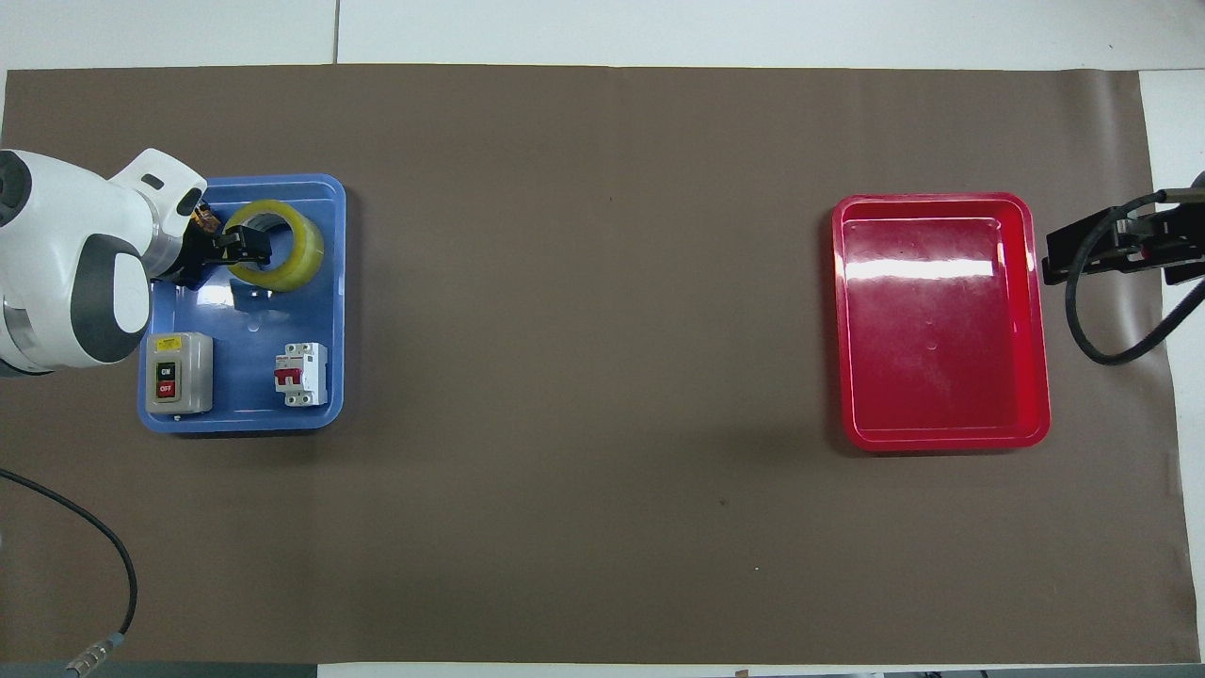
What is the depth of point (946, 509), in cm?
83.4
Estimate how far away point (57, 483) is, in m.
0.842
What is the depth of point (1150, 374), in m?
0.847
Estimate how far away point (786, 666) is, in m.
0.812
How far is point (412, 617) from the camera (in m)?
0.816
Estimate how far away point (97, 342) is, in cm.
53.1
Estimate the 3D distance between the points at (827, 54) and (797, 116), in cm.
10.7
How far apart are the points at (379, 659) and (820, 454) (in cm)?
62.1
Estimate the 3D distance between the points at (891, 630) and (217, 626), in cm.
84.8
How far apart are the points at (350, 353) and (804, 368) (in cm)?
59.4
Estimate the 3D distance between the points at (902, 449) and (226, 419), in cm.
86.2
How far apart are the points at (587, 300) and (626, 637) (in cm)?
43.5
